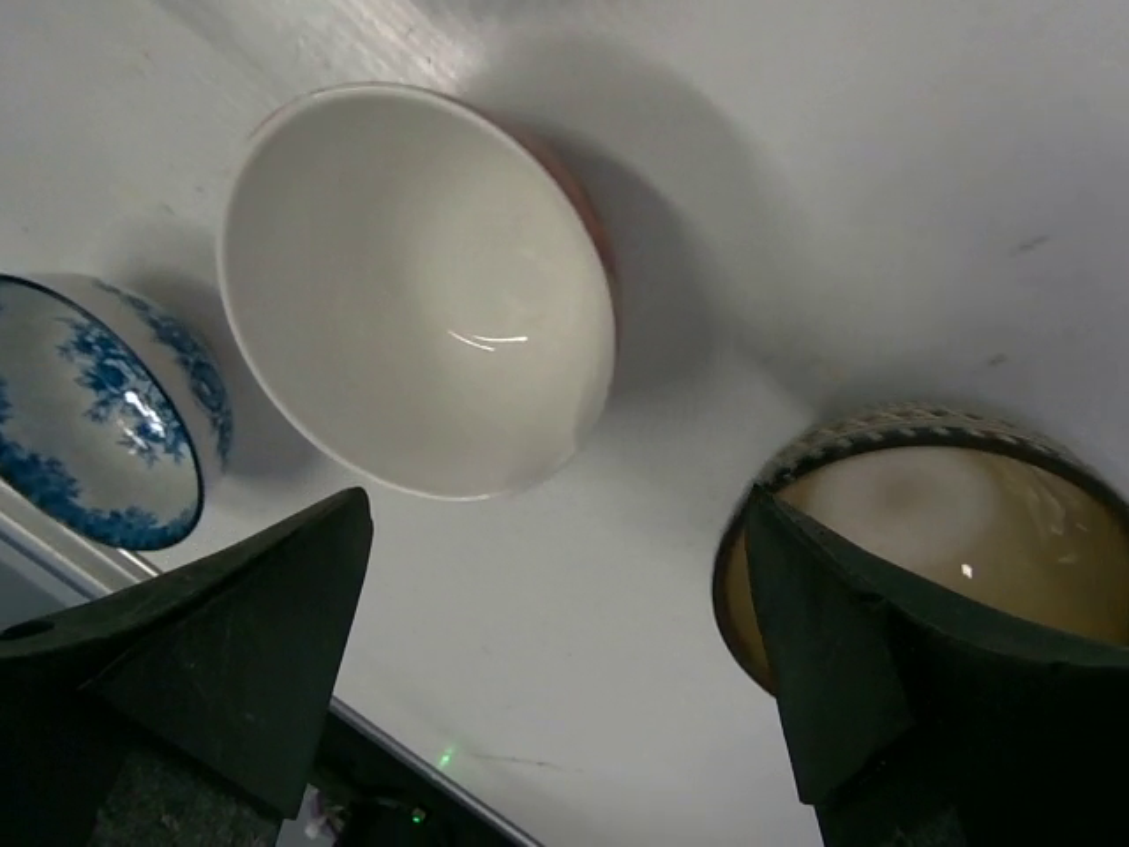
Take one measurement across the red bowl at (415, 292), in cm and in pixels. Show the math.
True span ~ 11.2 cm
Edges: (255, 132), (573, 450)
Span in pixels = sqrt((573 - 255)**2 + (450 - 132)**2) = 450 px
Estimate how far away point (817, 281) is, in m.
0.208
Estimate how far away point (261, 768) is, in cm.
9.9
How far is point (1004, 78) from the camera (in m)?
0.170
